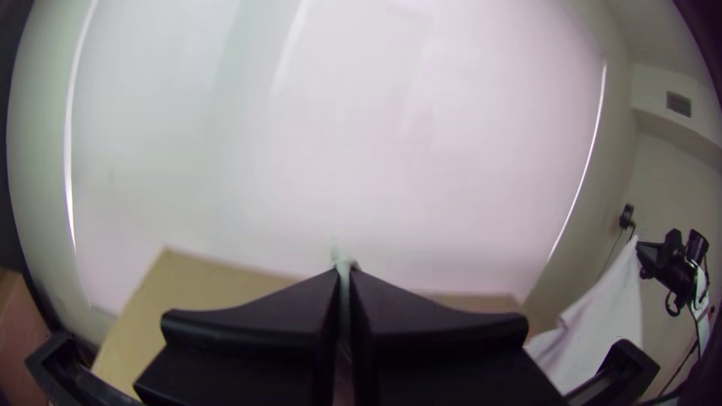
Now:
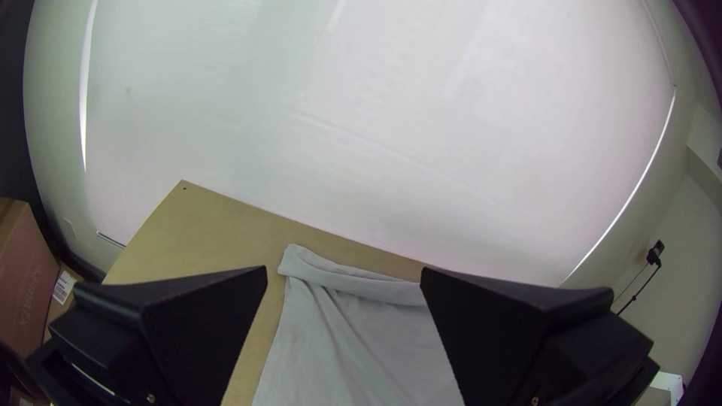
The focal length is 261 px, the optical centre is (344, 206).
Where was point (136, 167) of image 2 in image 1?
[123, 237]
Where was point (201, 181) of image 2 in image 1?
[183, 245]
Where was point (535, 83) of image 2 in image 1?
[454, 106]
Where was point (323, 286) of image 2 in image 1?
hidden
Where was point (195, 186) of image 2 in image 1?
[178, 250]
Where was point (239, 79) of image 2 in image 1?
[204, 153]
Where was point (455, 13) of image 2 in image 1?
[370, 66]
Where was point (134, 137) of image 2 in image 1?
[119, 210]
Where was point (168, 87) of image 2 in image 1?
[146, 164]
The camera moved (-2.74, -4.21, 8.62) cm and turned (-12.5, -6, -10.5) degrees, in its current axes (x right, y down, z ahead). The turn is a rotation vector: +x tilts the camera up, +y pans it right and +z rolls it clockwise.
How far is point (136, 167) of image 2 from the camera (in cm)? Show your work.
Same point in image 1: (123, 237)
Lens distortion: too large to triangulate
Depth ≈ 49.1 cm
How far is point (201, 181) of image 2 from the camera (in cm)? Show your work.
Same point in image 1: (183, 245)
Lens distortion: too large to triangulate
Depth ≈ 52.3 cm
